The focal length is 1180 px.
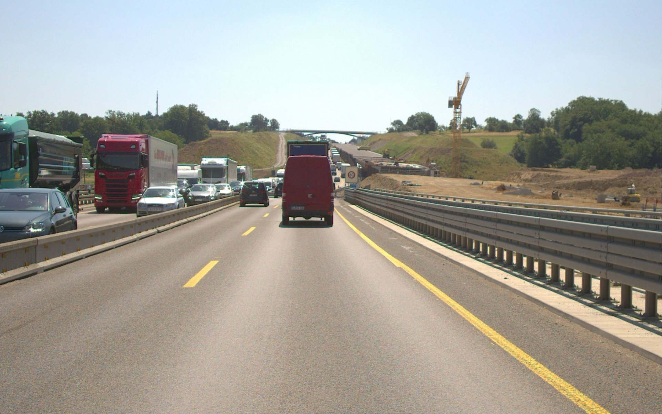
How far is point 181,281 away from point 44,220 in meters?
6.81

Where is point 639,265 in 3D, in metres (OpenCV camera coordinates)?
(3.43, 0.69, 13.04)

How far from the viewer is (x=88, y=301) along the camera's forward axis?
15.5m

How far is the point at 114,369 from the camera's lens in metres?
9.79

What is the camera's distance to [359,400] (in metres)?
8.62

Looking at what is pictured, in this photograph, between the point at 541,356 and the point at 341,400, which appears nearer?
the point at 341,400

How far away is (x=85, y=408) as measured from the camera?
8.08m

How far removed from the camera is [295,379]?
9350 millimetres

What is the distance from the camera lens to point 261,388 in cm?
899

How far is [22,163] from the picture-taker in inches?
1421

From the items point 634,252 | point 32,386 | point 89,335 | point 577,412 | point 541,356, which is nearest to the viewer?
point 577,412

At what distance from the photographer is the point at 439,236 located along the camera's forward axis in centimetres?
3399

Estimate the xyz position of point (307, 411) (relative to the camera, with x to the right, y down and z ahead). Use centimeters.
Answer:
(-15, 141, 808)

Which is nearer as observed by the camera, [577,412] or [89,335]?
[577,412]

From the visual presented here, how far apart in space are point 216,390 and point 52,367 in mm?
1764

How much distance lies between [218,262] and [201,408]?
15.2 metres

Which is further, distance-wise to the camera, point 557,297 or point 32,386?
point 557,297

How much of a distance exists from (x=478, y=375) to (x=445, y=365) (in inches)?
18.0

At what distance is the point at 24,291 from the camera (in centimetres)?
1668

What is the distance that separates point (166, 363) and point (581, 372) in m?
3.51

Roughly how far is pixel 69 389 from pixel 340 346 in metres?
3.27

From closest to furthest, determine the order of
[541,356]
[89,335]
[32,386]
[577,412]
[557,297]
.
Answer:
[577,412]
[32,386]
[541,356]
[89,335]
[557,297]

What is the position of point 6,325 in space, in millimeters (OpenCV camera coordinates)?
(-3477, 1317, 12725)
